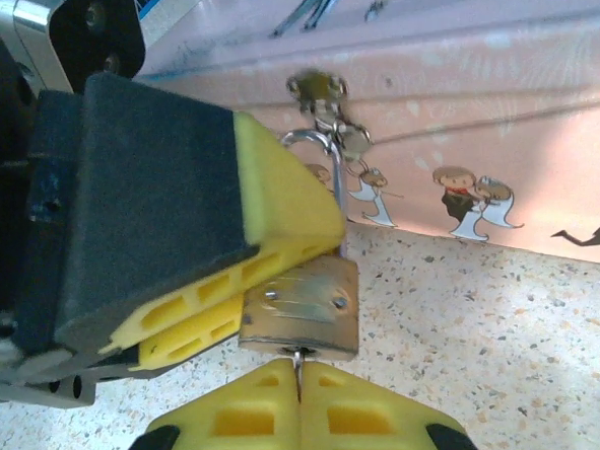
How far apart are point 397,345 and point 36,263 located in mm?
128

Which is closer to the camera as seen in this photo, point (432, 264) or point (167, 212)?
point (167, 212)

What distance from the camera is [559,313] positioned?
0.139m

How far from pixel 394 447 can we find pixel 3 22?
0.444 ft

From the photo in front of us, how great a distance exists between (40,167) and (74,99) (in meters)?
0.020

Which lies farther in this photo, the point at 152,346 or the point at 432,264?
the point at 432,264

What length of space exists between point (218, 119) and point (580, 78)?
0.266ft

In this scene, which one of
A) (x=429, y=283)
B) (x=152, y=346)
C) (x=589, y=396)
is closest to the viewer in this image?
(x=152, y=346)

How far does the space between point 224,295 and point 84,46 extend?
0.296 ft

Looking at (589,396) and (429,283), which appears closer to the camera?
(589,396)

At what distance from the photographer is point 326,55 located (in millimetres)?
119

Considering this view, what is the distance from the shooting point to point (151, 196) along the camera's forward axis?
3.07 inches

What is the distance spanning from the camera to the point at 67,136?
0.284 feet

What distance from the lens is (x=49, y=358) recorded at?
2.78 inches

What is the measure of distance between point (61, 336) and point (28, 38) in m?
0.087

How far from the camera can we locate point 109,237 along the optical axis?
72 millimetres

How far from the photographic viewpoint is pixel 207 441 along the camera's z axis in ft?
0.195

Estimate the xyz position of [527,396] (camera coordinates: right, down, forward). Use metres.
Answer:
(0.075, 0.057, 0.129)

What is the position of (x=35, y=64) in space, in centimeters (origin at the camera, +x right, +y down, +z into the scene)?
(-7.6, -4.6, 11.4)

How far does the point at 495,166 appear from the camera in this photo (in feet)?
0.402

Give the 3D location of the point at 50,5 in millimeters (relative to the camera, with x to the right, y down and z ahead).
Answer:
(-66, -58, 105)

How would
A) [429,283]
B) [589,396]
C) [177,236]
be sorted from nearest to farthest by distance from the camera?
[177,236]
[589,396]
[429,283]

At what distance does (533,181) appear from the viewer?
121 millimetres
